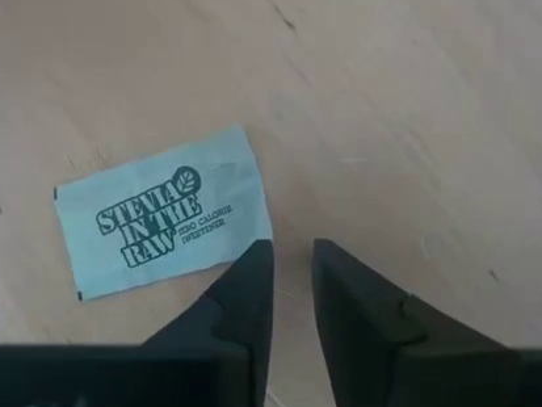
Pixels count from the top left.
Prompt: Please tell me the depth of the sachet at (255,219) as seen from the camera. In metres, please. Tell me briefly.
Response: Roughly 0.109 meters from the viewpoint.

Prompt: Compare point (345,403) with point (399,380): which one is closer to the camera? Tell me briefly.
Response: Point (399,380) is closer to the camera.

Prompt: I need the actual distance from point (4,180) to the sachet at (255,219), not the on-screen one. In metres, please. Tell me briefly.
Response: 0.078 meters or so.

